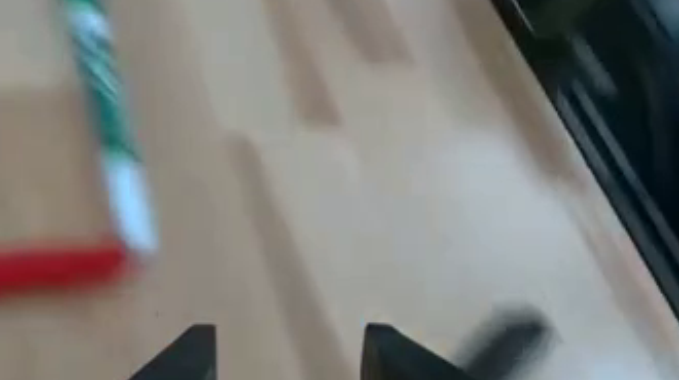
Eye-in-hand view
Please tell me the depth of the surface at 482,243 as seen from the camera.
23.8 centimeters

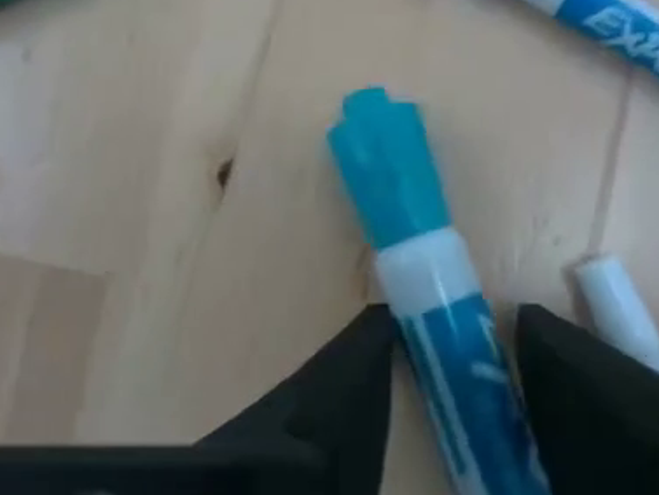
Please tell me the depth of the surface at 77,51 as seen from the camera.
12.2 centimeters

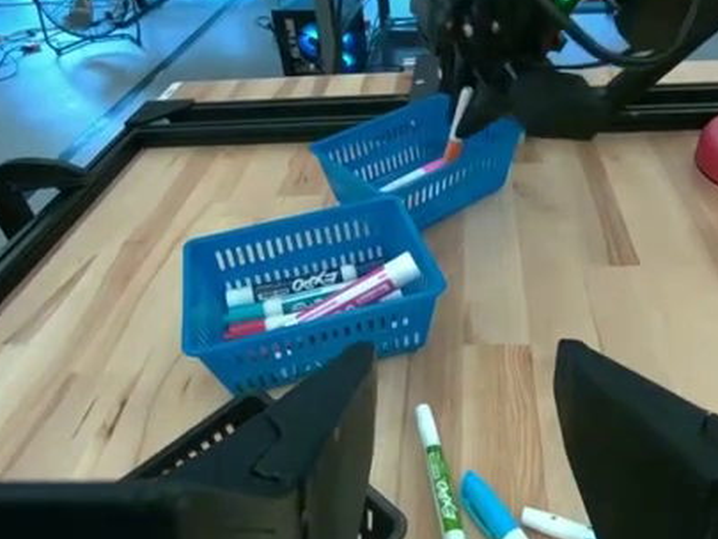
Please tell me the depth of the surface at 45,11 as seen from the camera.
412.1 centimeters

